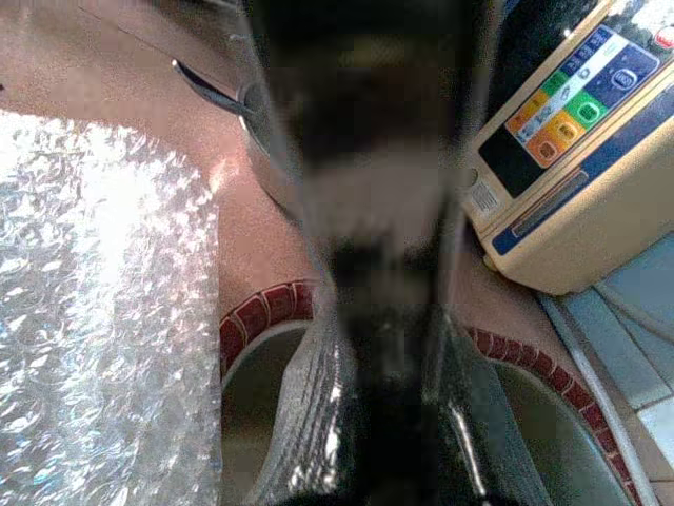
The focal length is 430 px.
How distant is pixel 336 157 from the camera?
65mm

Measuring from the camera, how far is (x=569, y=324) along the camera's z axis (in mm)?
409

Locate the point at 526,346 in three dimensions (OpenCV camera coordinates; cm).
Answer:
(15.2, 7.8, 33.7)

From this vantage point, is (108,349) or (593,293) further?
(593,293)

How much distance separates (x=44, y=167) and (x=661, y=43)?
1.208ft

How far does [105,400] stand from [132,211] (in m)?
0.071

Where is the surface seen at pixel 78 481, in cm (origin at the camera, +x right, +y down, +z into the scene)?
(-5.8, 5.2, 9.5)

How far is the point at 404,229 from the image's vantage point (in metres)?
0.068

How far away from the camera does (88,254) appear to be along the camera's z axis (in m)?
0.134

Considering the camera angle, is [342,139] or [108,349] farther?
[108,349]

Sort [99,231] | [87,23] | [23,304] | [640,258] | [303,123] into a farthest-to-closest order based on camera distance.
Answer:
[640,258], [87,23], [99,231], [23,304], [303,123]

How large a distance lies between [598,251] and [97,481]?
14.60 inches

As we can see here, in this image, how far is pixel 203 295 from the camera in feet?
0.484

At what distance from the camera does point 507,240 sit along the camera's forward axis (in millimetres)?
343

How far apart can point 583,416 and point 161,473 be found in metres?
0.334

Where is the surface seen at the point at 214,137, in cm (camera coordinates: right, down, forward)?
(-7.8, -7.1, 27.2)

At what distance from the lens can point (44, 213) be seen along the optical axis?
13.7 cm

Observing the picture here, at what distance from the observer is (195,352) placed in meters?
0.130

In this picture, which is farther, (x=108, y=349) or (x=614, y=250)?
(x=614, y=250)

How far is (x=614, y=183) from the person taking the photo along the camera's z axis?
29.3cm

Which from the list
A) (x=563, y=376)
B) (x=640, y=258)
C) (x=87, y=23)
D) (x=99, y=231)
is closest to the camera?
(x=99, y=231)

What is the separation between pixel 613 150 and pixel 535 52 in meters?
0.127

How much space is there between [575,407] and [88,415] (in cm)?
34.6
